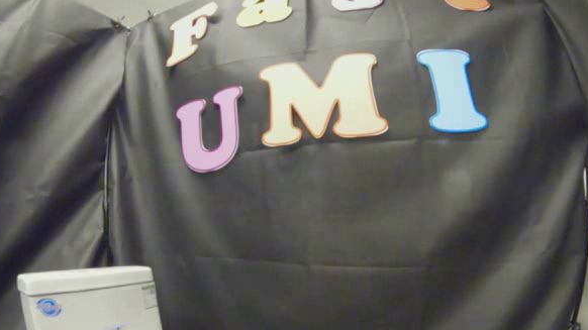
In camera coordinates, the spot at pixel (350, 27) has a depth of 94.2 cm.
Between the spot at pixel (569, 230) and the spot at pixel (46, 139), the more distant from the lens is the spot at pixel (46, 139).
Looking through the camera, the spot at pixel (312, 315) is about 82.4 cm away.
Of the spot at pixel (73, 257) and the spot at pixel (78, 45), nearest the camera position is the spot at pixel (73, 257).
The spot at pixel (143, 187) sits 112.4 cm from the camera.
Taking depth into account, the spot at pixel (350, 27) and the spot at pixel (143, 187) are 92.2 cm apart.
